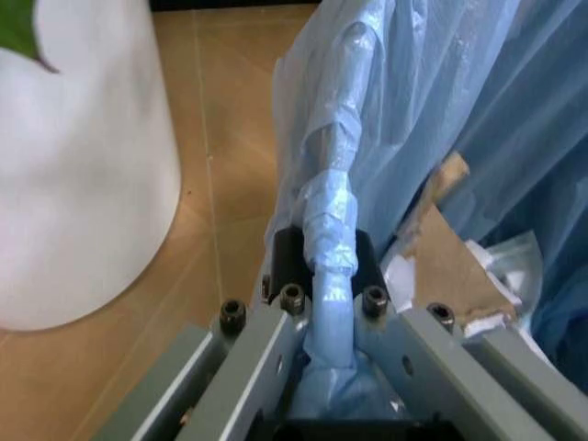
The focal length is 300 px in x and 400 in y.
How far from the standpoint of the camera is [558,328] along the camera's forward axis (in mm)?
197

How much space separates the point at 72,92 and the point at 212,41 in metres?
0.472

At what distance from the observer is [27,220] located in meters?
0.267

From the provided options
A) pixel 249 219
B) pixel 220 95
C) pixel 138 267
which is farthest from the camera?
pixel 220 95

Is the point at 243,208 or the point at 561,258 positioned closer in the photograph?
the point at 561,258

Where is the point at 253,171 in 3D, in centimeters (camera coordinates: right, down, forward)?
(-6.9, -6.9, 54.2)

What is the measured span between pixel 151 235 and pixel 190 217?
0.261 ft

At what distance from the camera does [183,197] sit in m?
0.506

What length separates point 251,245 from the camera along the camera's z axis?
1.604 feet

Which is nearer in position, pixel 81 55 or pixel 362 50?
pixel 362 50

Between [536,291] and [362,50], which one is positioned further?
[536,291]

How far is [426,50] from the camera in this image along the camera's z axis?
0.119 meters

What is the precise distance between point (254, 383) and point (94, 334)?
1.453 ft

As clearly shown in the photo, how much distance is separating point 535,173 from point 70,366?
520 mm

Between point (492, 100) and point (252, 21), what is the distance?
0.643 meters

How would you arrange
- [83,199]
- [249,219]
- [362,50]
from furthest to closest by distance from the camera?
[249,219] > [83,199] > [362,50]

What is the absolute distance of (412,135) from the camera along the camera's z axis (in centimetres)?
14.5

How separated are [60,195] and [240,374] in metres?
0.291

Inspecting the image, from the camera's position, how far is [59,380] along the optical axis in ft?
1.271

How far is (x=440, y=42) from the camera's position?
119 millimetres

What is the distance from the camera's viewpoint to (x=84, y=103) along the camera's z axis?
25.2 centimetres

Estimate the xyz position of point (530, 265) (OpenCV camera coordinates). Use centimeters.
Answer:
(16.3, 2.2, 20.2)

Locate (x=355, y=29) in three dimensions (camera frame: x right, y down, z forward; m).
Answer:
(0.021, -0.047, 0.096)
